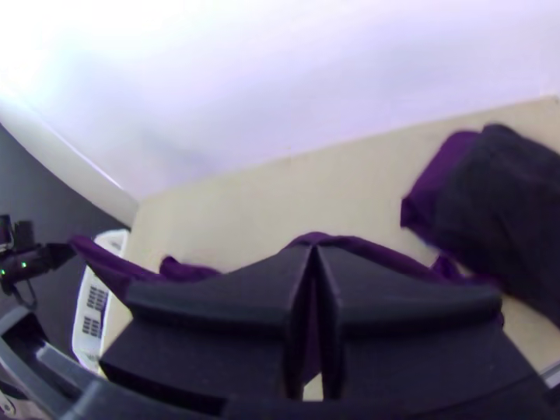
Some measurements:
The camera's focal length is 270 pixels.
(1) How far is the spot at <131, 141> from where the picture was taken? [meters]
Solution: 0.797 meters
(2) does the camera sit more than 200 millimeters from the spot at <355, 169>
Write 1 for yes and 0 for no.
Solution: 1
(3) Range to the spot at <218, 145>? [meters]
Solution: 0.751 meters
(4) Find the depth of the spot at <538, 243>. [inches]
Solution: 6.6 inches
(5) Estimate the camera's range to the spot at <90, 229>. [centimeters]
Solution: 144.0 centimeters
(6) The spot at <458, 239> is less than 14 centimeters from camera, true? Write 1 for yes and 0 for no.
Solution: 0
